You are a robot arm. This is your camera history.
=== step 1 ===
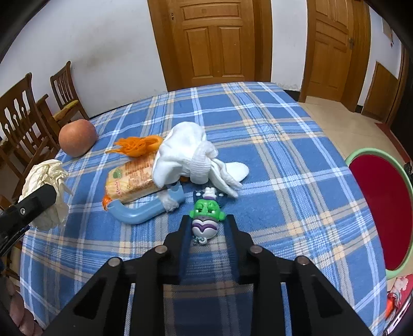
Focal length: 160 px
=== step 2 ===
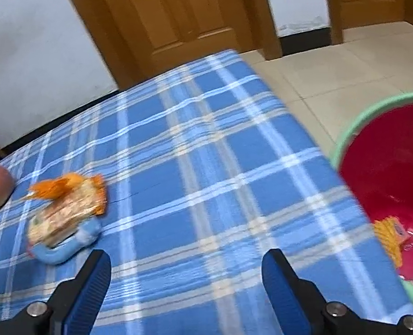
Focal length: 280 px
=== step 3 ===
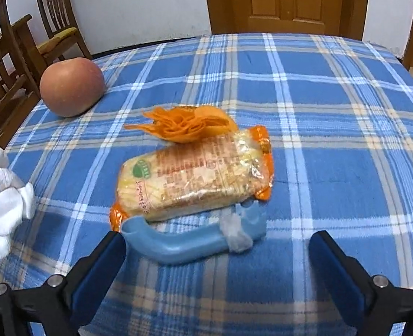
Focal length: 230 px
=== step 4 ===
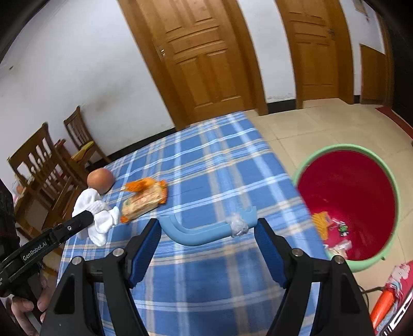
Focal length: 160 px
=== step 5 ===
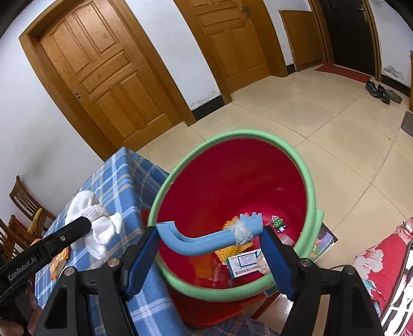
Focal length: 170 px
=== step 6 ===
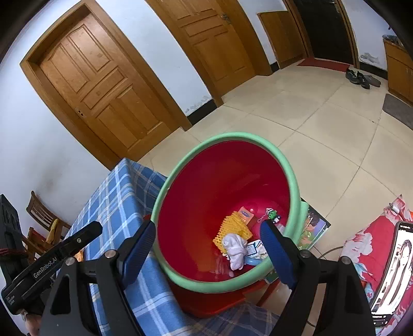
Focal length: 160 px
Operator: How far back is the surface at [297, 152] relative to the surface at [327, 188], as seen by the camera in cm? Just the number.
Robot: 21.3
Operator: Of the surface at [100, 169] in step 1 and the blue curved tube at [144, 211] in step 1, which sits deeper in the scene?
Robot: surface at [100, 169] in step 1
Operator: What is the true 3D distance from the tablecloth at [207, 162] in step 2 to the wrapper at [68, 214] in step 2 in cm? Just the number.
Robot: 14.4
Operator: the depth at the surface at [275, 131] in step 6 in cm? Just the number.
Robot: 101.7
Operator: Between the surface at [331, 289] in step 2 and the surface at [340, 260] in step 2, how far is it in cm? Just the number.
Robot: 2.1
